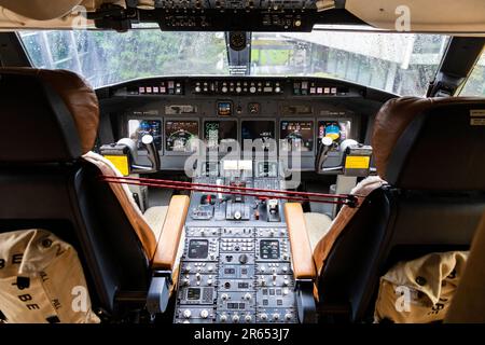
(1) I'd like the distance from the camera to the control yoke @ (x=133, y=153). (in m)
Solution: 2.386 m
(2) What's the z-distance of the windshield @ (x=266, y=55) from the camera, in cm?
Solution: 264.1 cm
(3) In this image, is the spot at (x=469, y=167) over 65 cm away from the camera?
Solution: yep
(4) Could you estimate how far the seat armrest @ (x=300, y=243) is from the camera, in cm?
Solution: 196.1 cm
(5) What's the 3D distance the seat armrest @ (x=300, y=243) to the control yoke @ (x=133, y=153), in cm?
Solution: 88.6 cm
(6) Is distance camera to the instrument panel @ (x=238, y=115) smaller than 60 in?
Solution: nope
